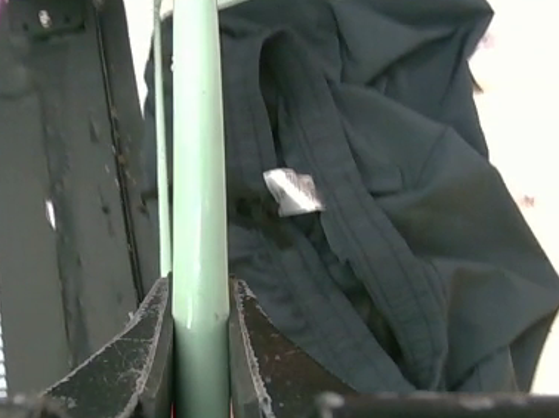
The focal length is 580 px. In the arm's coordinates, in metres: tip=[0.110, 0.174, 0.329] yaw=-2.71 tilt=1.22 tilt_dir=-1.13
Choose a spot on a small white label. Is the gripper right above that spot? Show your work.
Small white label: at (292, 191)
Spot straight below the gripper: (204, 296)
Gap right in the image ≈ 0.054 m
Gap up in the image ≈ 0.141 m
Image right, in the arm's axes = (cos(yaw), sin(yaw)) = (cos(-2.71), sin(-2.71)) = (-0.908, -0.418)
Image up, in the arm's axes = (-sin(yaw), cos(yaw)) = (0.418, -0.908)
Move = gap right * image right + gap up * image up = 0.054 * (-0.908, -0.418) + 0.141 * (0.418, -0.908) = (0.010, -0.151) m
Target = tip + move = (0.110, 0.174) + (0.010, -0.151) = (0.120, 0.023) m
Distance to move = sqrt(0.010^2 + (-0.151)^2) = 0.151 m
Lined up (within 0.02 m)? 0.151 >= 0.02, so no
